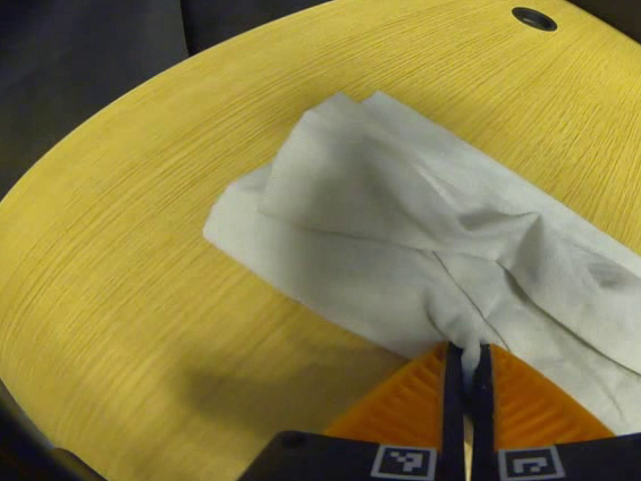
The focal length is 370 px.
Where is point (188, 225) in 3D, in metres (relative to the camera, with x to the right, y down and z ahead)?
(-0.067, -0.006, 0.175)

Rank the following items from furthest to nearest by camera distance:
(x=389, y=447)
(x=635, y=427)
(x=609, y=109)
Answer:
(x=609, y=109)
(x=635, y=427)
(x=389, y=447)

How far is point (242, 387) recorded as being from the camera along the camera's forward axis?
0.478 ft

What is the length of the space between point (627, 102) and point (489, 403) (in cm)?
29.5

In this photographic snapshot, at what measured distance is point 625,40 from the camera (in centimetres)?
24.0

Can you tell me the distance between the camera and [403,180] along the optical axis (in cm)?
16.1

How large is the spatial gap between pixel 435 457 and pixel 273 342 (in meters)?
0.094

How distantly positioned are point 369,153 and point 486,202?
6.4 cm

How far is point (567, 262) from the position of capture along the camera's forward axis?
0.139 m

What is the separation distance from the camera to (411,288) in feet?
0.486

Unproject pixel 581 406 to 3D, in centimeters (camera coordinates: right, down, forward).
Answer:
(7.2, 6.4, 8.1)

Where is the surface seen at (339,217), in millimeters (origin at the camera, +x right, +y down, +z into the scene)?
(9, -12, 163)

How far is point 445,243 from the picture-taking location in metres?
0.154

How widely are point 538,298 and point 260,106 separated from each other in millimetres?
189

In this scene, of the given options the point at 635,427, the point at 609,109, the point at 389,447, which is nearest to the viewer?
the point at 389,447

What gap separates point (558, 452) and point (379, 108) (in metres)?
0.199

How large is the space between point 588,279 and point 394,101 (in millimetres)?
156

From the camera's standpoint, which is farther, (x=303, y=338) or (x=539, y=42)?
(x=539, y=42)

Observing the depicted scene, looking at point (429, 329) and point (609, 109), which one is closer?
point (429, 329)

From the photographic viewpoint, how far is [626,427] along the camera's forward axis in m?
0.104

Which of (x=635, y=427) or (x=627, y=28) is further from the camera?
(x=627, y=28)

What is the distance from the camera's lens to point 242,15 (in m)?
0.454

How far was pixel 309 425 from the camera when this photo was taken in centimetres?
13.6
